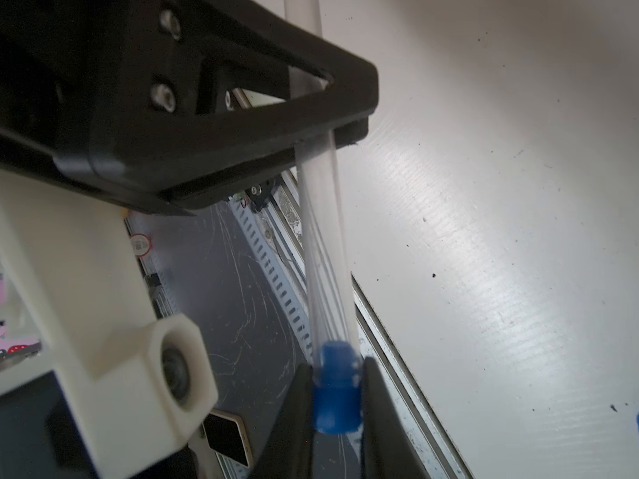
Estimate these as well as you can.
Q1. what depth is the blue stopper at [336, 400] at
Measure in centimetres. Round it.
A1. 8

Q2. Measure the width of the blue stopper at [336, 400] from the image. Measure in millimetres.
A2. 13

